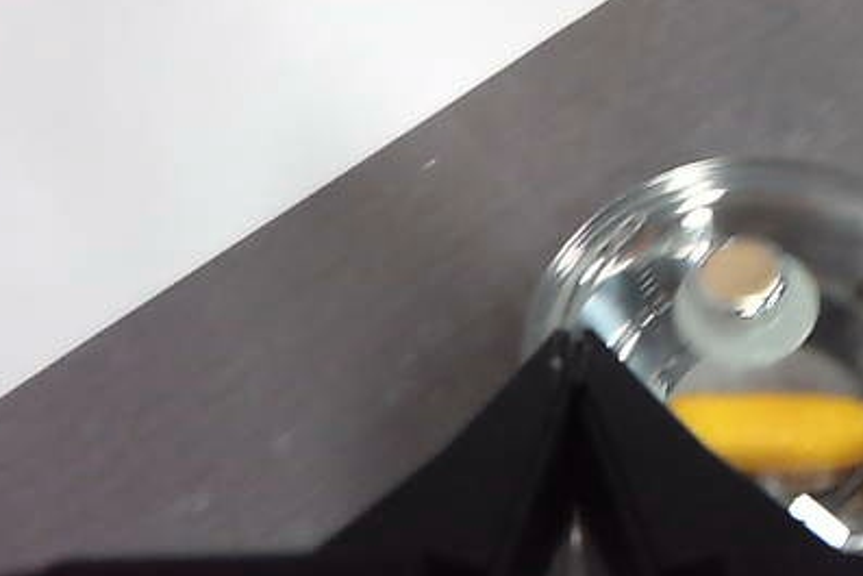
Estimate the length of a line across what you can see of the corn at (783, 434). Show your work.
Actual size ≈ 4.6 cm
Edge pixels: (783, 392), (783, 477)
Size in pixels = 477 - 392 = 85 px
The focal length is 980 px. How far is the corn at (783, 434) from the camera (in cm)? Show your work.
Distance = focal length × actual size / size in pixels = 980 × 4.6 / 85 = 53.0 cm
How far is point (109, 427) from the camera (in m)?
0.75
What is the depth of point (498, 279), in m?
0.76
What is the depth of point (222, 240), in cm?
83.0
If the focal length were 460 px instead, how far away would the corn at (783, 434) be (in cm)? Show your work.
Distance = focal length × actual size / size in pixels = 460 × 4.6 / 85 = 24.9 cm
